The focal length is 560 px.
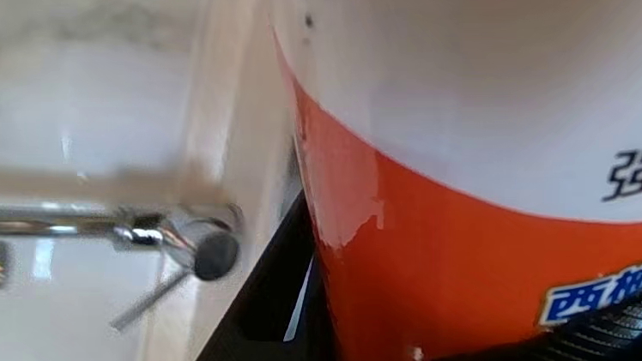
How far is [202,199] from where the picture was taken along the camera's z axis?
588 mm

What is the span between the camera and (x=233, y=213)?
544 mm

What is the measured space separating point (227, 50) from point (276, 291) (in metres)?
0.500

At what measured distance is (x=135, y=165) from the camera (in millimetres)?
551

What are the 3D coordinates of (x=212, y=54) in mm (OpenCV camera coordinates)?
(-101, -121, 564)

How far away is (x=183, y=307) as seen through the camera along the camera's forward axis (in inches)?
24.53

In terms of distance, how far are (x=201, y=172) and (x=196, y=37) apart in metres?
0.131

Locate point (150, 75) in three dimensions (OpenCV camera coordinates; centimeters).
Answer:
(-15.0, -9.5, 53.7)

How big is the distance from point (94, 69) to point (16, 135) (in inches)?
3.20

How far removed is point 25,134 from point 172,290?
21.0 cm

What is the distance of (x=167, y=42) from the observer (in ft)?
1.768

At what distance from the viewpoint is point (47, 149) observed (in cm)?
50.9

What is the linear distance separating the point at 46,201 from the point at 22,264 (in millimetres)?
61

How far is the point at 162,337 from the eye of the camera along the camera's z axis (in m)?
0.618

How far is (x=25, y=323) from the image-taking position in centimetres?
53.9

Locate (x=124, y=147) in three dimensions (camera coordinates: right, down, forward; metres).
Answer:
(-0.174, -0.030, 0.541)

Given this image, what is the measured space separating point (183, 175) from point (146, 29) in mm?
139

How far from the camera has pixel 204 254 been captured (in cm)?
48.9
